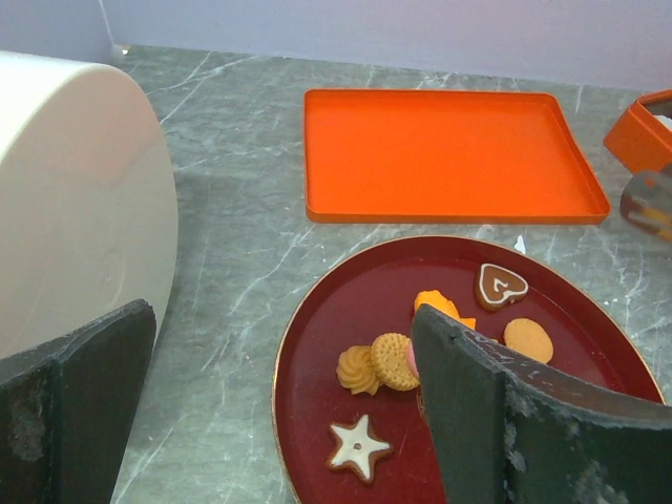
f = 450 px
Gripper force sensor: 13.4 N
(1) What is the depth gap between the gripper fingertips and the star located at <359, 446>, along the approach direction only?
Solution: about 2.0 cm
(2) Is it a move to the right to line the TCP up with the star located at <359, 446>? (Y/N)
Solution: Y
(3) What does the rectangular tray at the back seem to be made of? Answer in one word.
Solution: Plastic
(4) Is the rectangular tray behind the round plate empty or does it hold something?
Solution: The rectangular tray is empty.
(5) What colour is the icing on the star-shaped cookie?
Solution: The icing on the star-shaped cookie is white.
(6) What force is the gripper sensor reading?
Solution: 13.4 N
